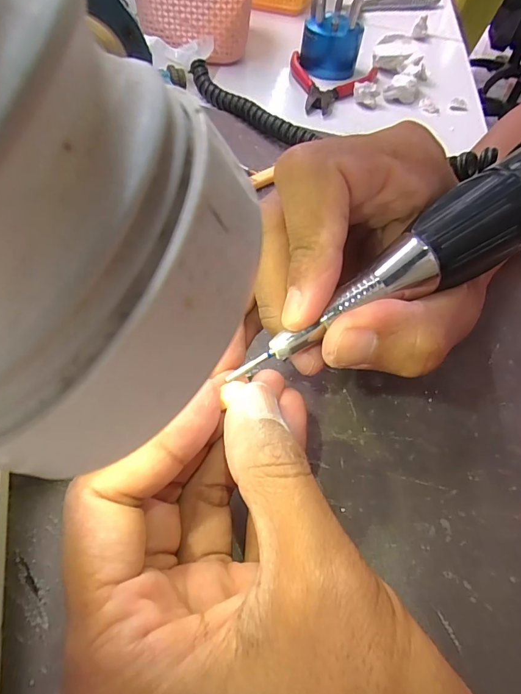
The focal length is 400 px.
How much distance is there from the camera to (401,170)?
120 mm

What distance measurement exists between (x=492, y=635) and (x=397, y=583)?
0.034 meters

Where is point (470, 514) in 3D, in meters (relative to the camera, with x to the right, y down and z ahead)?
(0.084, 0.068, 0.160)

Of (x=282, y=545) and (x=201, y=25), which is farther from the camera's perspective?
(x=201, y=25)

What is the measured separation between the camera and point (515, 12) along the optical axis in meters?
2.007

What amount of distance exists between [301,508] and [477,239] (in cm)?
9.1

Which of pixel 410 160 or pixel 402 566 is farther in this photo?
pixel 402 566

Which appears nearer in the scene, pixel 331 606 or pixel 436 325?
pixel 331 606

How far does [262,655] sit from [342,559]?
0.024 meters

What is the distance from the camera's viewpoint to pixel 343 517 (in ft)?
0.503

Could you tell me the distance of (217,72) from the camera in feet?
1.410

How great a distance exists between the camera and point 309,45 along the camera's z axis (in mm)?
425

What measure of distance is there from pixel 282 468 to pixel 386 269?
6.6 centimetres

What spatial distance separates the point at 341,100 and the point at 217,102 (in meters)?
0.122

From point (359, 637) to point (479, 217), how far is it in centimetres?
11.1

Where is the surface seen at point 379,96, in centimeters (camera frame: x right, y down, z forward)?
(11.5, -23.9, 40.4)

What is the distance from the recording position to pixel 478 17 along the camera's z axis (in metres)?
0.925

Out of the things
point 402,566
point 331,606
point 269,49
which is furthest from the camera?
point 269,49

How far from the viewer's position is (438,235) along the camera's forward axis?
4.64 inches

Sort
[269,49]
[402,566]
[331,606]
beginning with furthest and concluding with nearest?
[269,49]
[402,566]
[331,606]

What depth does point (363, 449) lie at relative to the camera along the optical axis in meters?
0.172

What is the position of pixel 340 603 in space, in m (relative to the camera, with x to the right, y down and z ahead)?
(0.016, 0.050, 0.076)

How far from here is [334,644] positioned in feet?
0.237
